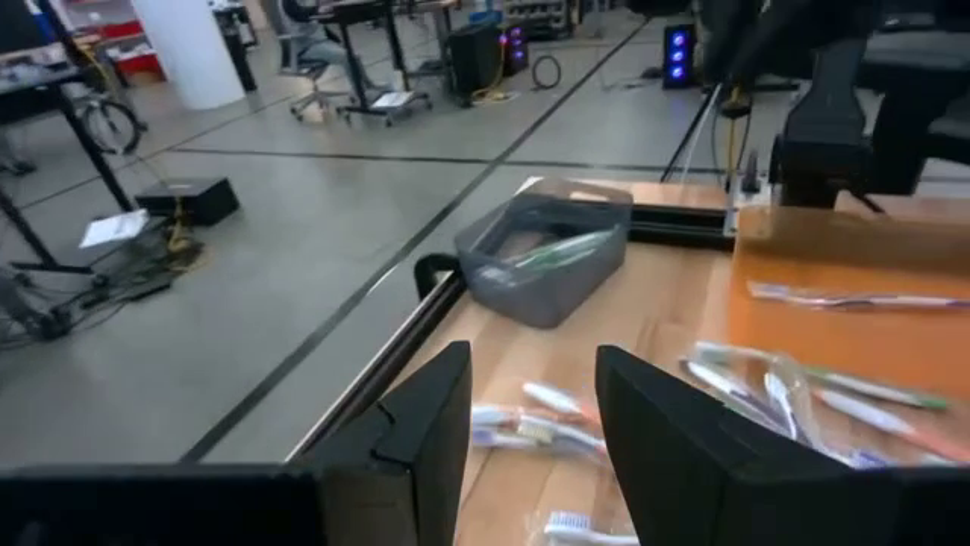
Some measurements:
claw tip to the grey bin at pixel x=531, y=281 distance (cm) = 39.5
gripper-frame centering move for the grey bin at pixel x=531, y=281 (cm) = right: 3.1, down: 12.0
